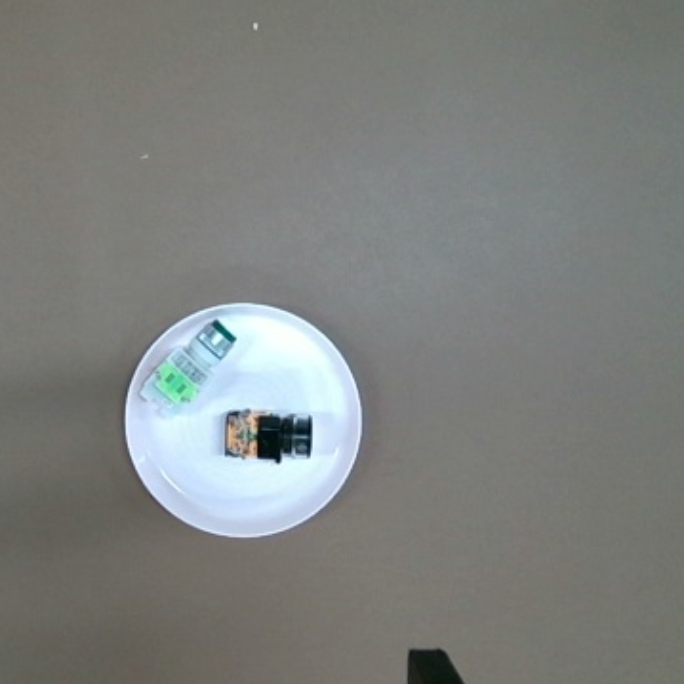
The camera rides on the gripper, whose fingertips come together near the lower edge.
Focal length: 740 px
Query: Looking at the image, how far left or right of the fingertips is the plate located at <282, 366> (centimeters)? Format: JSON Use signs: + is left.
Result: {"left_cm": -5.0}
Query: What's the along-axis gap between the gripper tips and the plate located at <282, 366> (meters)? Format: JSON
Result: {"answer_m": 0.427}
